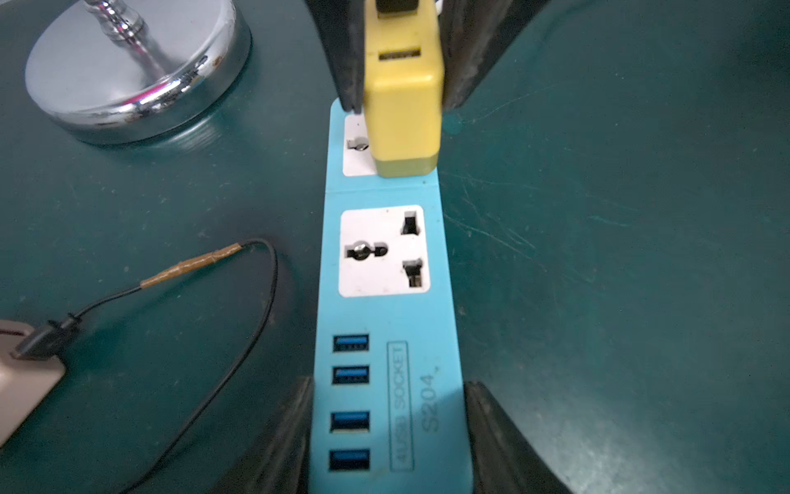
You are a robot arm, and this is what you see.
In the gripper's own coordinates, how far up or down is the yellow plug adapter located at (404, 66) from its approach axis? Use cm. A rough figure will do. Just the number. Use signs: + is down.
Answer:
-9
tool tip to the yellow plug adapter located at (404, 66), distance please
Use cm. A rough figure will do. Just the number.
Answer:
10
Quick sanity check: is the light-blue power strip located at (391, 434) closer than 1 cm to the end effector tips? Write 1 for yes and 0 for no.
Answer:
0
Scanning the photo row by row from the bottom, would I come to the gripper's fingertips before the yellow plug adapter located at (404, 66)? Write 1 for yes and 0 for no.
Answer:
1
